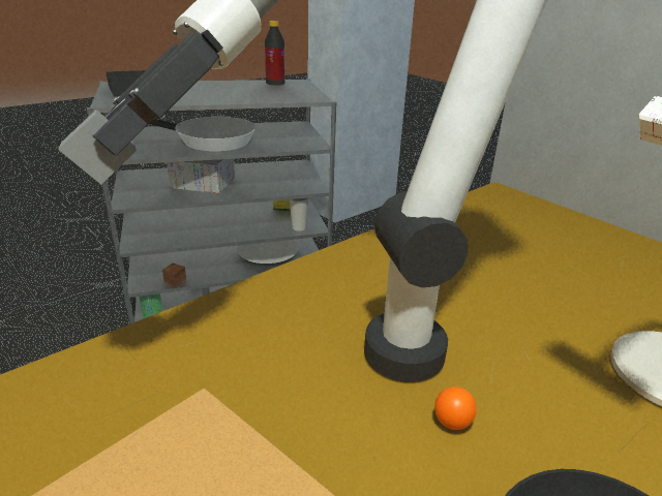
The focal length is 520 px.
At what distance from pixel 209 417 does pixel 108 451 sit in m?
0.084

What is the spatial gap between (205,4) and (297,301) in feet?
1.333

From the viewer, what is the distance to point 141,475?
42.1 centimetres

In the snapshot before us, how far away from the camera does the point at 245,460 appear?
435 millimetres

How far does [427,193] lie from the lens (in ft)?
1.657

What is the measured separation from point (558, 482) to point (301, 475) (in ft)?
0.727

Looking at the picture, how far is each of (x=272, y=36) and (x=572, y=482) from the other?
60.03 inches

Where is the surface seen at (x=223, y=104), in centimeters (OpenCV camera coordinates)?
(-29.5, -39.8, 145.3)

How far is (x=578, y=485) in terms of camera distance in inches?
17.24

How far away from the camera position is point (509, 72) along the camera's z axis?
0.455 m

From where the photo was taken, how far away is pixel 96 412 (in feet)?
1.796

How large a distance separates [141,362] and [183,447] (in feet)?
0.650

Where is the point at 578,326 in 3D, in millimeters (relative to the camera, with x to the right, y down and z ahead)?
(341, 107, 693)

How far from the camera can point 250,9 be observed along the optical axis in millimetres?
448

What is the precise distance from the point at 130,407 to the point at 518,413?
41.4 centimetres

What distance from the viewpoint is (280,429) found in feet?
1.744

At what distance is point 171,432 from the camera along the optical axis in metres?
0.459

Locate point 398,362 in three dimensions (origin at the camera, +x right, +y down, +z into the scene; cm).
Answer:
(7.7, 12.8, 57.7)
